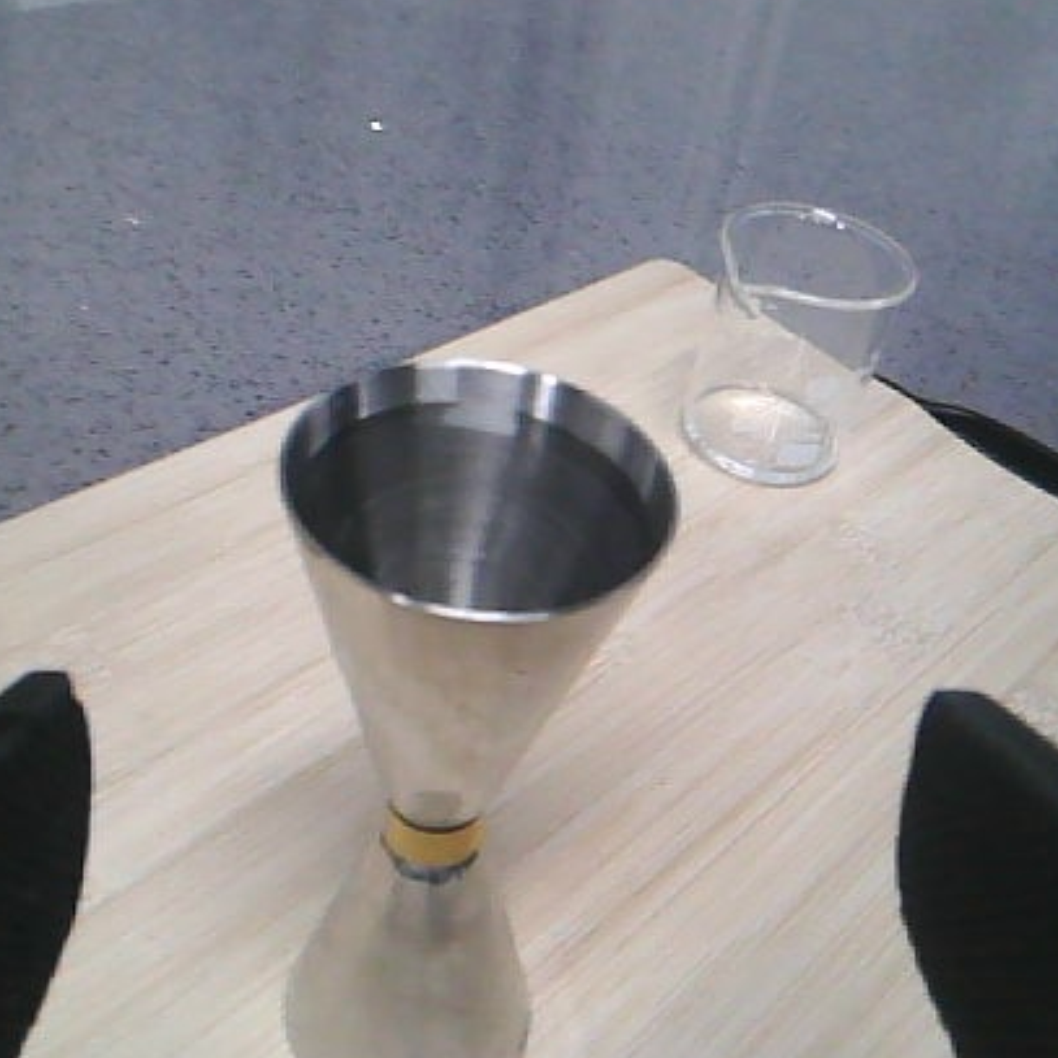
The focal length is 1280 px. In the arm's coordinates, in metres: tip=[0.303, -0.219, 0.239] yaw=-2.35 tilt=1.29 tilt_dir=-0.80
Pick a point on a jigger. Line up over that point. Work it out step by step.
Jigger: at (482, 510)
Where the gripper would land: below the picture
Offset right in the picture ≈ -0.002 m
Offset up in the picture ≈ 0.046 m
Picture right, in the arm's axes = (cos(yaw), sin(yaw)) = (cos(-2.35), sin(-2.35)) = (-0.703, -0.711)
Picture up, in the arm's axes = (-sin(yaw), cos(yaw)) = (0.711, -0.703)
Move = offset right * picture right + offset up * picture up = -0.002 * (-0.703, -0.711) + 0.046 * (0.711, -0.703) = (0.034, -0.031) m
Target = tip + move = (0.303, -0.219) + (0.034, -0.031) = (0.337, -0.250) m
Distance to move = sqrt(0.034^2 + (-0.031)^2) = 0.046 m
Lined up before the move (within 0.02 m)? 0.046 >= 0.02, so no
